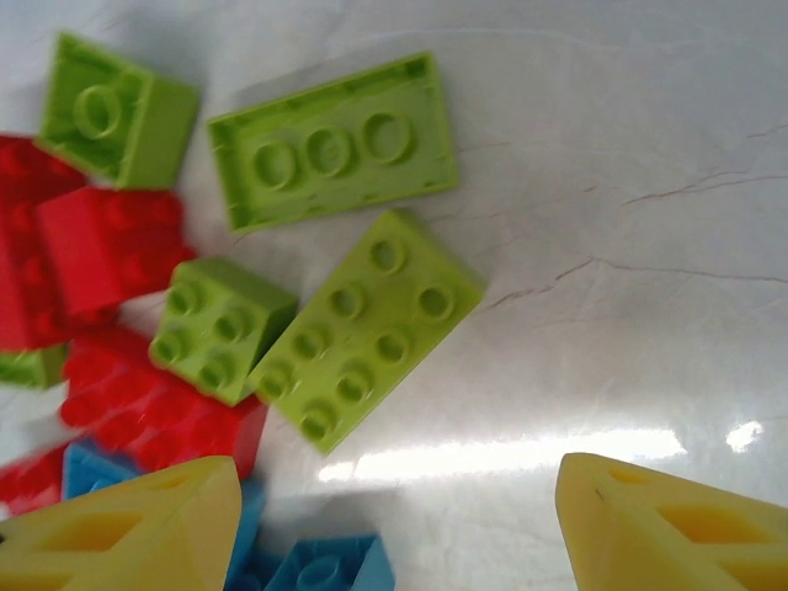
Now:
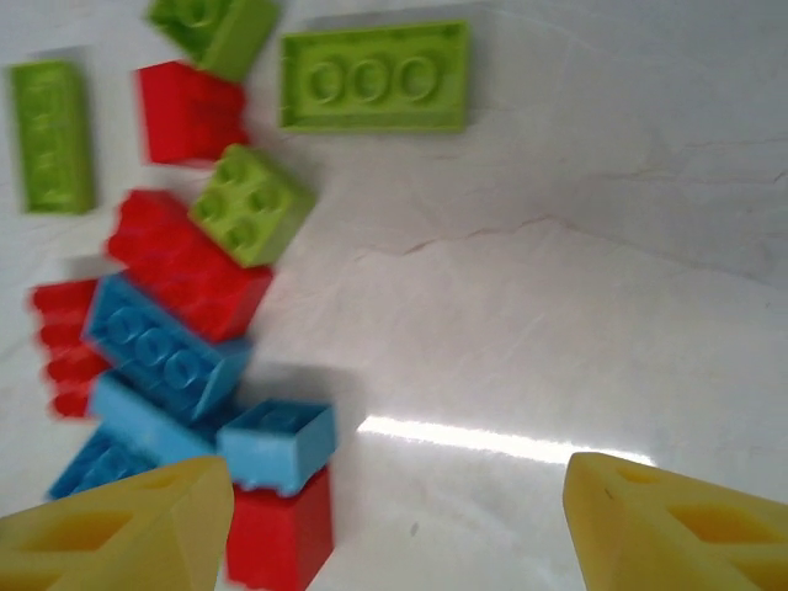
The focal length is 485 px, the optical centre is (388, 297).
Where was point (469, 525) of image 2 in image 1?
out of view
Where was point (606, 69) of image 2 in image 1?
[618, 67]
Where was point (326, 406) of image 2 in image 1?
[372, 538]
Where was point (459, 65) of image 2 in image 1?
[437, 108]
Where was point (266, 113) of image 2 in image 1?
[212, 217]
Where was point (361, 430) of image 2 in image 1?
[420, 557]
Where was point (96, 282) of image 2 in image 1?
[63, 453]
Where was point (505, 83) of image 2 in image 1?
[494, 112]
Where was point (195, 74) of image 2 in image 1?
[112, 196]
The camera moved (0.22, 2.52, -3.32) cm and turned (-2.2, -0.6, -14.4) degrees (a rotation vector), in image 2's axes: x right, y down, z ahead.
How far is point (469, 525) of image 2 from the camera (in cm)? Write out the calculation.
Match in image 1: out of view, so can't triangulate
Depth by eye ~ 18.1 cm
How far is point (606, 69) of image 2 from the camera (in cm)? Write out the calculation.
Match in image 1: (618, 67)
Lens distortion: small
Without the rotation = (618, 67) rotated by (2.2, 0.6, 14.4) degrees = (682, 110)
Disparity in x = 682 - 606 = 76 px
Pixels from centre = 682 - 388 = 294 px
Depth = (focal length * move right - pixels from centre * move ahead) / disparity = (485 * 0.22 - 294 * (-3.32)) / 76 = (106.7 - (-976.08)) / 76 = 1082.78 / 76 = 14.2 cm
